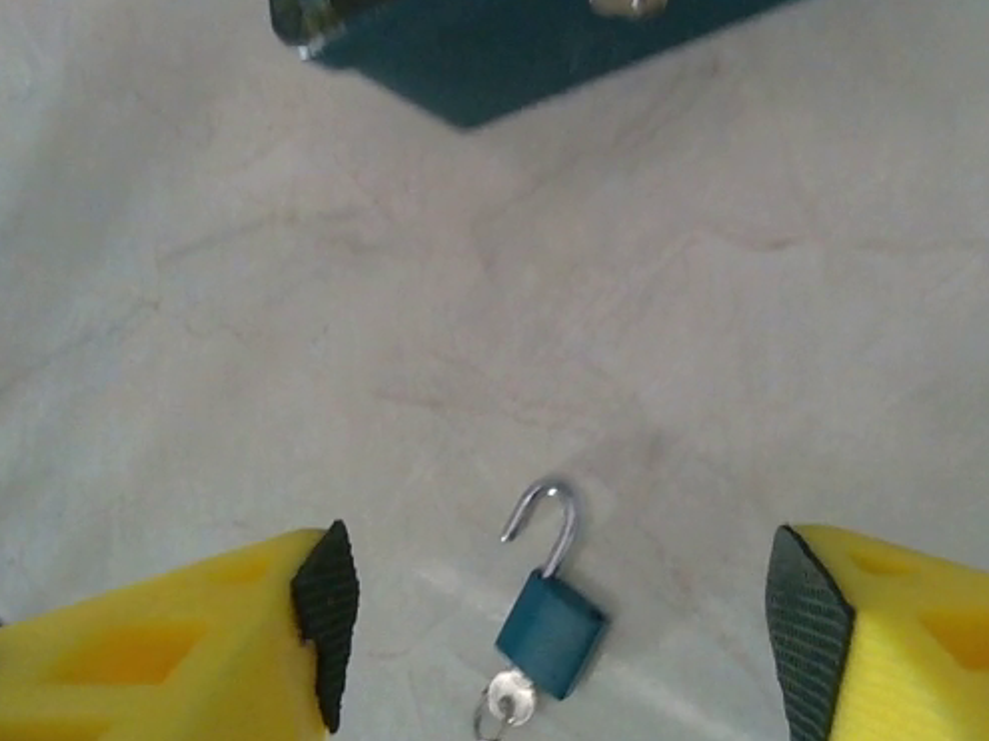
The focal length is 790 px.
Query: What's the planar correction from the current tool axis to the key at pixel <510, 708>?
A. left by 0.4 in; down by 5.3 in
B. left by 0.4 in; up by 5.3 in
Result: A.
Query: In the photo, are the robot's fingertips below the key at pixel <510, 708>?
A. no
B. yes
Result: A.
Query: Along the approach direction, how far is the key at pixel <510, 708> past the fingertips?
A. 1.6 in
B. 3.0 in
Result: B.
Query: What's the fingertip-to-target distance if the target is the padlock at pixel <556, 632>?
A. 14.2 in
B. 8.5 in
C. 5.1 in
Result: C.
